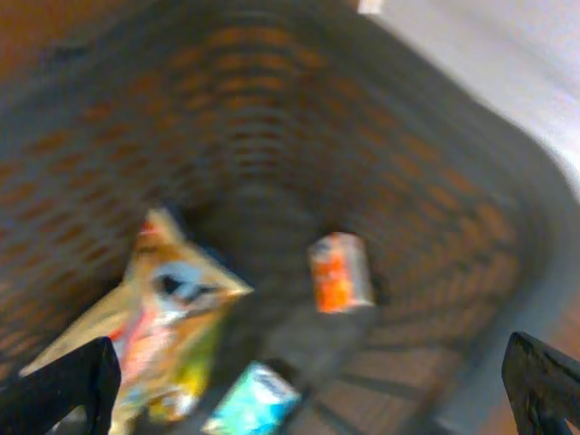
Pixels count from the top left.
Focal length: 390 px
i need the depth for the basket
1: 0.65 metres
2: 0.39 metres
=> 2
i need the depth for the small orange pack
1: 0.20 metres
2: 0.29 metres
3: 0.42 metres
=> 3
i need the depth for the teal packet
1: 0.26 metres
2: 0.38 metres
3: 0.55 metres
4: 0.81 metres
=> 2
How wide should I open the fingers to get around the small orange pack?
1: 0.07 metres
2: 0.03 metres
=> 1
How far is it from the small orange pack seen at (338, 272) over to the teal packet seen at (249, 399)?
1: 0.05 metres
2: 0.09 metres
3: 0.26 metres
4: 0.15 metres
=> 4
